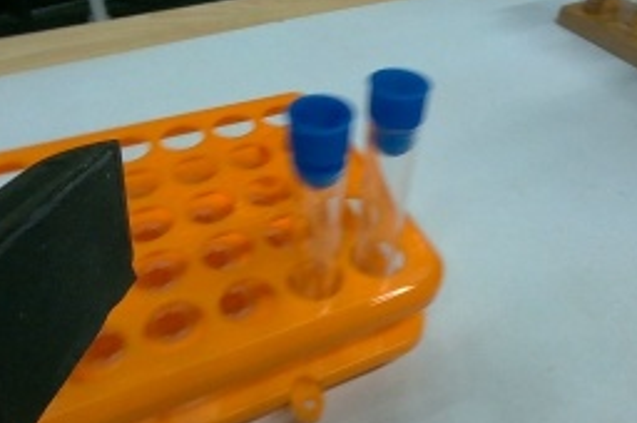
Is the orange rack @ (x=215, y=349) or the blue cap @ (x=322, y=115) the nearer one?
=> The blue cap
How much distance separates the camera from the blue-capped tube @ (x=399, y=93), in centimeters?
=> 13.8 centimeters
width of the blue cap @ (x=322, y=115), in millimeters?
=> 13 millimeters
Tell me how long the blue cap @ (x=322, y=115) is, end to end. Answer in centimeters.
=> 2.2 centimeters
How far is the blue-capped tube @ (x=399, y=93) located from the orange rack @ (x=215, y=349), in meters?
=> 0.089 meters
